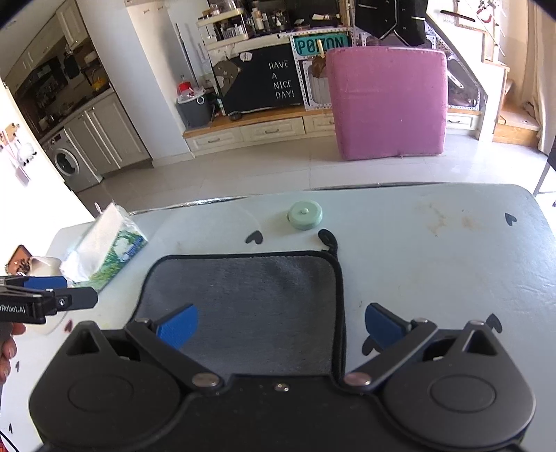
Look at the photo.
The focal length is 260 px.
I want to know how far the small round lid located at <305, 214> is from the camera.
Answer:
Roughly 37.3 centimetres from the viewpoint.
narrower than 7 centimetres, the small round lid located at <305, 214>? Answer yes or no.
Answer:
Yes
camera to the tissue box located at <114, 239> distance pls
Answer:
Maybe 35.5 centimetres.
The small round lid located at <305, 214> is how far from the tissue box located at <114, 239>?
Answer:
Around 30.8 centimetres, point to point.
